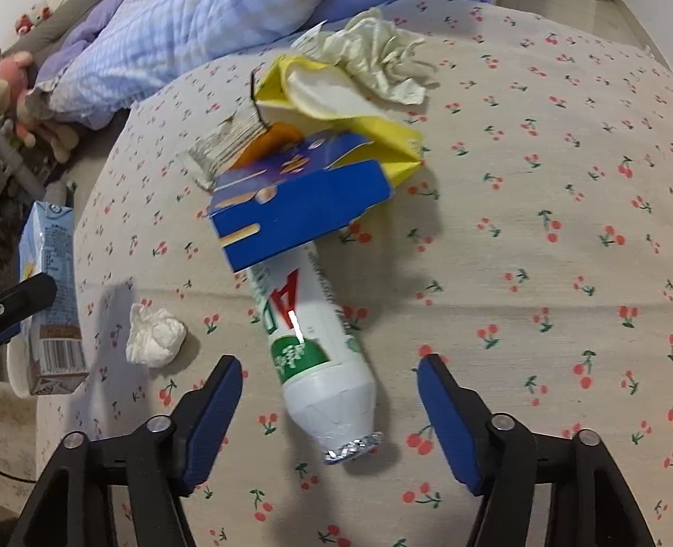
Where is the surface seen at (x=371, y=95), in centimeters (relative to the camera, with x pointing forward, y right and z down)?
(20.7, 2.6, -13.0)

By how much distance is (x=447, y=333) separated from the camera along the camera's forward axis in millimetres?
141

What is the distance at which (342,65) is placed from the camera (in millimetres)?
192

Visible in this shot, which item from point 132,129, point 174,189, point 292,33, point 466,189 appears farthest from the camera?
point 132,129

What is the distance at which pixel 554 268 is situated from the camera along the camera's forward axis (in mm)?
137

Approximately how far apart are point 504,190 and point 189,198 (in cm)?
22.2

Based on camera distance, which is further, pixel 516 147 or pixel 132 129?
pixel 132 129

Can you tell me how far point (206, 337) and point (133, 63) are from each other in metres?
0.642

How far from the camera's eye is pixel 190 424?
7.3 centimetres

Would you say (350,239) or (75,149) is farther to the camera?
(75,149)

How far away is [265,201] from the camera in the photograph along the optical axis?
0.368 feet

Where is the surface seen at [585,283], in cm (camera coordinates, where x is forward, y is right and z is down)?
(12.8, 12.8, 0.5)

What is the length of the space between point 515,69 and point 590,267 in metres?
0.173

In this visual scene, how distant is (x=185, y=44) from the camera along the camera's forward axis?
0.361 m

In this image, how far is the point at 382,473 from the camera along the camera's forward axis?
0.404 feet

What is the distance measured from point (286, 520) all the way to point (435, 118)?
255mm

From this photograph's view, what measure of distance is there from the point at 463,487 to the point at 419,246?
0.395 feet

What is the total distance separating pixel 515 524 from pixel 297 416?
0.088 m

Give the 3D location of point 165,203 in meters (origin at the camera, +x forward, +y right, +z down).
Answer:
(0.235, -0.142, -0.059)

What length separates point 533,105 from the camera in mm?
175

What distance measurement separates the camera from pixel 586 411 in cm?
10.7

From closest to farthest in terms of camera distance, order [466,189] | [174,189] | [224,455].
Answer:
[224,455] < [466,189] < [174,189]

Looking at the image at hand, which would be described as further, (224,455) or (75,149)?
(75,149)
